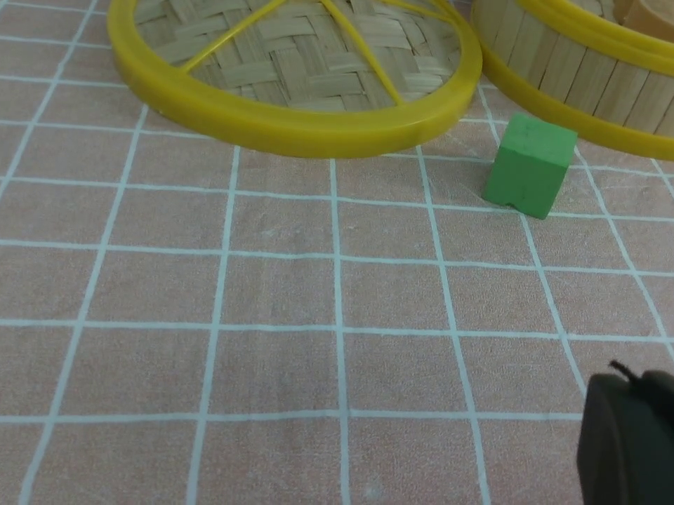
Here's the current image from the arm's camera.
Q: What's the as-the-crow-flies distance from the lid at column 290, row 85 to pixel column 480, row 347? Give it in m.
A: 0.193 m
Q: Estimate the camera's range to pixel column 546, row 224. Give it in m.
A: 0.317 m
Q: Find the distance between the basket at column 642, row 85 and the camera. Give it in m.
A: 0.337 m
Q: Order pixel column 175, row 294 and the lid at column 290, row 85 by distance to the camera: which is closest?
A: pixel column 175, row 294
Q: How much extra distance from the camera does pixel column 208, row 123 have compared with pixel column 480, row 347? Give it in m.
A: 0.080 m
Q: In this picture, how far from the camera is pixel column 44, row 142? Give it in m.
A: 0.318 m
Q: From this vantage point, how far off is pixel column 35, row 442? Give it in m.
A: 0.211 m
